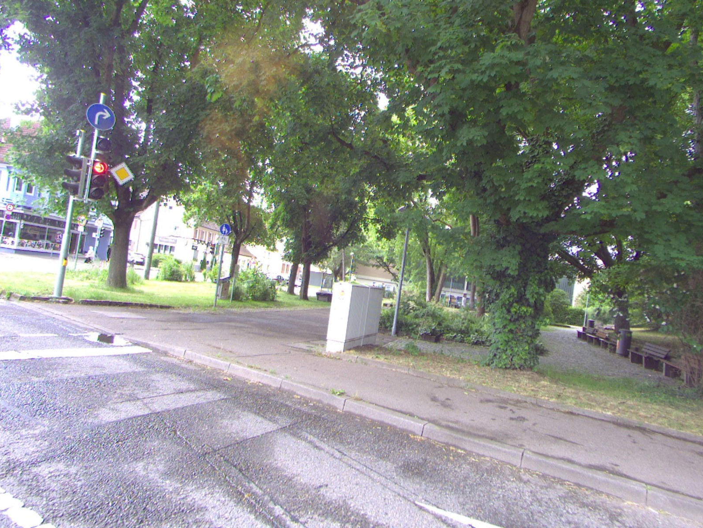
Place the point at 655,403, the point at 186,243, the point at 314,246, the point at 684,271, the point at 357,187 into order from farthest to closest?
the point at 186,243 > the point at 314,246 > the point at 357,187 > the point at 655,403 > the point at 684,271

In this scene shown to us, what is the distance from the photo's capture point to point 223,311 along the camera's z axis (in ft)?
50.0

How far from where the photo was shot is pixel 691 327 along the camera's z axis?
7.32 meters

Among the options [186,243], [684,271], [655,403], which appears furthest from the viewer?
[186,243]

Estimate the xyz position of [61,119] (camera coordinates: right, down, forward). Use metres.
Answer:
(-9.02, -4.34, 14.10)

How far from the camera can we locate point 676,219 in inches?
263

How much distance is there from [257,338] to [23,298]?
547cm

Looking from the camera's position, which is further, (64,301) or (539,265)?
(64,301)

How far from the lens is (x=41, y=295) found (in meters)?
11.0

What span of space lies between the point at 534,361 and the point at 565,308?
126ft

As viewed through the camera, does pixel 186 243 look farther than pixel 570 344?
Yes

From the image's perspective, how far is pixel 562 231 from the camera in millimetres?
6825

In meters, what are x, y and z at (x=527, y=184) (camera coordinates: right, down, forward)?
(2.46, -1.07, 5.99)

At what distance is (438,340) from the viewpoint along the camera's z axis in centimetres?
1461

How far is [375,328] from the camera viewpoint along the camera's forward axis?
33.1 feet

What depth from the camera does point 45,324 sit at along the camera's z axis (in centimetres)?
805

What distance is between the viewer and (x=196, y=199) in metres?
26.7

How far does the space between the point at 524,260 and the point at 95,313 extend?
30.8 ft

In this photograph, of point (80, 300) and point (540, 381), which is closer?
point (540, 381)

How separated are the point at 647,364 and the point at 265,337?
12.6 meters

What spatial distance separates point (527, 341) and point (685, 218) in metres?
3.28

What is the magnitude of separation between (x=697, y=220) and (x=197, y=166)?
43.4 ft

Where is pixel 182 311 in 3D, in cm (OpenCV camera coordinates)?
(-517, 141, 1356)
